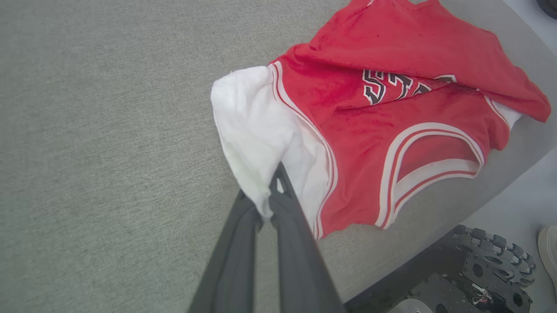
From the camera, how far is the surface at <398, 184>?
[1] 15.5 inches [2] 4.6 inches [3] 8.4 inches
3
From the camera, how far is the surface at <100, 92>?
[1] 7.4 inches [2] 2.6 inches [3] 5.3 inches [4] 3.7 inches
1
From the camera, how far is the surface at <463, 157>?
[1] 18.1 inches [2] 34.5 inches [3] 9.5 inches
3
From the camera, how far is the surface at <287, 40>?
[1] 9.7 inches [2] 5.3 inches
1
